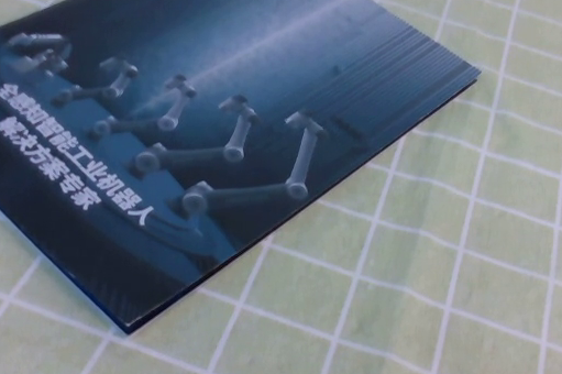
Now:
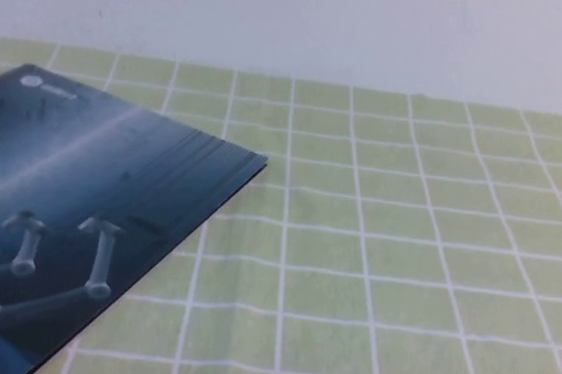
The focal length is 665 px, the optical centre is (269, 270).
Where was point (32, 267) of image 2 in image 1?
[241, 155]
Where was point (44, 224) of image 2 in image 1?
[255, 113]
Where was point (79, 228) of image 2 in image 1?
[286, 121]
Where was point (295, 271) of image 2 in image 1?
[484, 206]
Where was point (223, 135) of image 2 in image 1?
[437, 37]
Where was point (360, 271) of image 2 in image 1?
[552, 219]
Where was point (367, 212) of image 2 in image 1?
out of view
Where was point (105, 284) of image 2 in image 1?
[303, 184]
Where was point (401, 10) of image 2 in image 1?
out of view
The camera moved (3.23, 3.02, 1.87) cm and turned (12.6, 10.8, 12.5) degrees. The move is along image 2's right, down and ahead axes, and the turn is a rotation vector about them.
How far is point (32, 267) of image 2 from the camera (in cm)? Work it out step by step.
In image 1: (241, 155)
Lens distortion: small
Corrected for the turn = (241, 155) rotated by (-12.6, -10.8, -12.5) degrees = (106, 323)
Shift in x = 106 − 32 = 74 px
Pixels from centre = 106 − 269 = -163 px
Depth = (focal length × move right − pixels from centre × move ahead) / shift = (665 × 3.23 − (-163) × 1.87) / 74 = (2147.95 − (-304.81)) / 74 = 2452.76 / 74 = 33.1 cm
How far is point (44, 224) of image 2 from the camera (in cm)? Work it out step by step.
In image 1: (255, 113)
Lens distortion: small
Corrected for the turn = (255, 113) rotated by (-12.6, -10.8, -12.5) degrees = (112, 280)
Shift in x = 112 − 44 = 68 px
Pixels from centre = 112 − 269 = -157 px
Depth = (focal length × move right − pixels from centre × move ahead) / shift = (665 × 3.23 − (-157) × 1.87) / 68 = (2147.95 − (-293.59)) / 68 = 2441.54 / 68 = 35.9 cm
